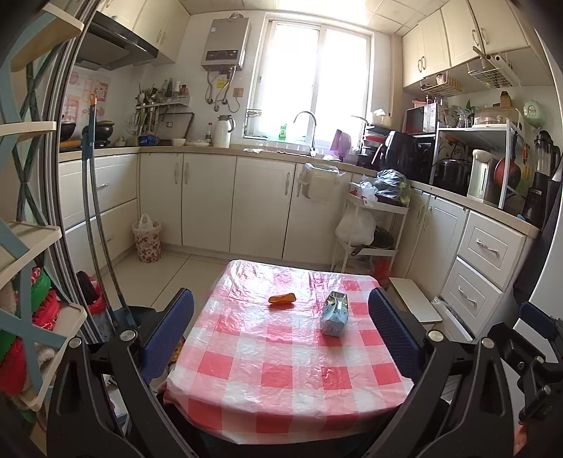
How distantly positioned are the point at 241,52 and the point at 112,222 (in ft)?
5.343

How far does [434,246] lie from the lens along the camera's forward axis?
3.005 ft

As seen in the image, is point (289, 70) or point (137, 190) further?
point (289, 70)

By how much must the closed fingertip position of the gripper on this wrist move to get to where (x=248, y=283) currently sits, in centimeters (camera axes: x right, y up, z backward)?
(-8.6, -12.1, -46.2)

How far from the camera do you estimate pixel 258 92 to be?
1688 mm

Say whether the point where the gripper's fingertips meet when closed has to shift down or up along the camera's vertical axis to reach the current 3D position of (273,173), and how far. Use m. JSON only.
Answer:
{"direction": "up", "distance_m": 0.372}

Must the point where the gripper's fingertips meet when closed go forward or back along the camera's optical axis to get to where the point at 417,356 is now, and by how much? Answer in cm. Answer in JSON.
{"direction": "back", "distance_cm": 7.1}

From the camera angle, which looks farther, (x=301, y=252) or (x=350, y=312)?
(x=301, y=252)

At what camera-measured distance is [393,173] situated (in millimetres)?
1119

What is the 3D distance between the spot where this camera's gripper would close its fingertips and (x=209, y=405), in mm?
284

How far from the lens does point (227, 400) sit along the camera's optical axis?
252 mm

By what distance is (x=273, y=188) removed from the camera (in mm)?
1346

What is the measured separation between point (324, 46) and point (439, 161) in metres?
1.524

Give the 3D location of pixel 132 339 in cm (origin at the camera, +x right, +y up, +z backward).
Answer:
(-5.7, -4.3, -6.1)

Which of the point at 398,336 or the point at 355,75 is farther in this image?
the point at 355,75

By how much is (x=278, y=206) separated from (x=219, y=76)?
1310 millimetres

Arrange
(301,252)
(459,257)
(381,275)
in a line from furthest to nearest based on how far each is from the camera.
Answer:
(301,252), (381,275), (459,257)

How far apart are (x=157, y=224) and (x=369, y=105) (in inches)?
79.77

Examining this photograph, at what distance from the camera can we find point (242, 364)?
33.3cm

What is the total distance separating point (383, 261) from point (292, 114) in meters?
1.433

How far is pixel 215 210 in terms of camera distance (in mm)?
1401

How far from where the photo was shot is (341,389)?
29.3cm

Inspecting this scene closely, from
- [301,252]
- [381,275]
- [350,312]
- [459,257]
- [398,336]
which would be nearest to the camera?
[398,336]

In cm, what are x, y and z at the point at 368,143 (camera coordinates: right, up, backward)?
(71.0, 67.6, -153.1)

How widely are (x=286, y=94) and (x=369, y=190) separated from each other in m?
1.258

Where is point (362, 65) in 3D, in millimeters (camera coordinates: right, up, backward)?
(816, 1593, -1555)

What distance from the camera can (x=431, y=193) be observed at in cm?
96.9
